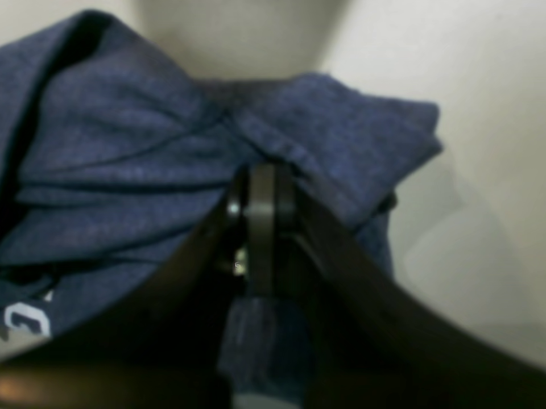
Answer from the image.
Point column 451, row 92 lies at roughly eleven centimetres from the camera.
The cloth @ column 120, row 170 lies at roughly twelve centimetres from the camera.
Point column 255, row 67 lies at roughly twelve centimetres from the camera.
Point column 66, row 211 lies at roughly thirteen centimetres from the camera.
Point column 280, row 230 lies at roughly nine centimetres from the camera.
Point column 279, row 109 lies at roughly eleven centimetres from the camera.
